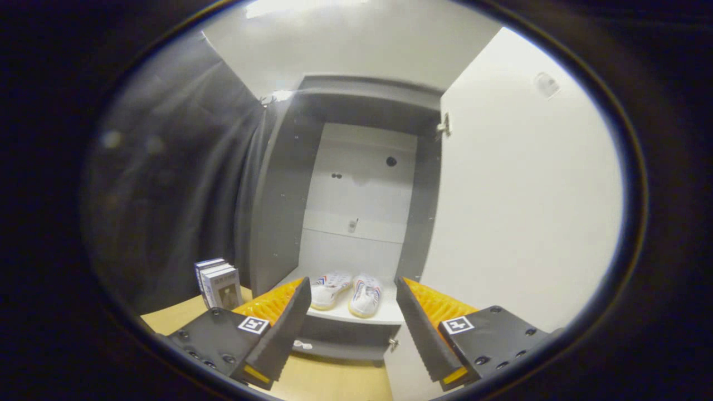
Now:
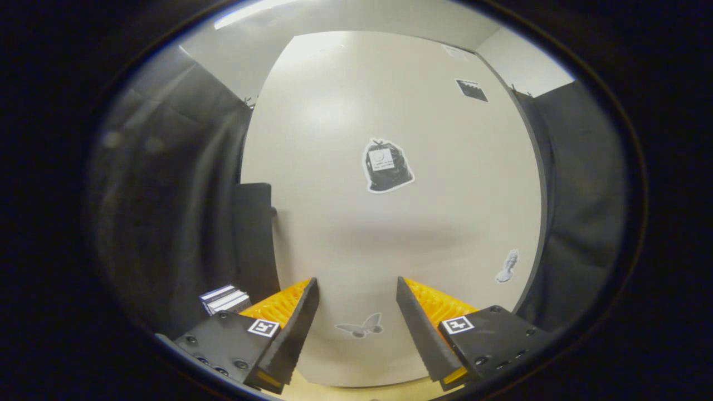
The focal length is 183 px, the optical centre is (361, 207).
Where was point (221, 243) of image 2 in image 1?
[217, 227]
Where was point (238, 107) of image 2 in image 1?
[254, 106]
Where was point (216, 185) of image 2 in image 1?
[220, 177]
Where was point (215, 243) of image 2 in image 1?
[211, 226]
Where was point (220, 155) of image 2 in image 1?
[228, 151]
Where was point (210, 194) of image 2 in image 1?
[214, 185]
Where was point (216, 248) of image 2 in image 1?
[211, 230]
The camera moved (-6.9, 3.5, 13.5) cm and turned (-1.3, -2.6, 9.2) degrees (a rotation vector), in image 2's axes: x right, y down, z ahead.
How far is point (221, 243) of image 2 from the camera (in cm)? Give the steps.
Match in image 1: (217, 227)
Lens distortion: too large to triangulate
Estimated depth ≈ 59.5 cm
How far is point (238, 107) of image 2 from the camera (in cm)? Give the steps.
Match in image 1: (254, 106)
Lens distortion: too large to triangulate
Estimated depth ≈ 65.1 cm
